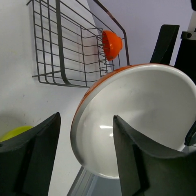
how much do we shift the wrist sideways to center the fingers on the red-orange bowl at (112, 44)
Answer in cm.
Right by 6.7 centimeters

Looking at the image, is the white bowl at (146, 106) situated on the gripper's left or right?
Right

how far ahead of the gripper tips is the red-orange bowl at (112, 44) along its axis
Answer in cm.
40.9 centimeters

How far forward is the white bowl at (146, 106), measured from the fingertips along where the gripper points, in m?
0.013 meters

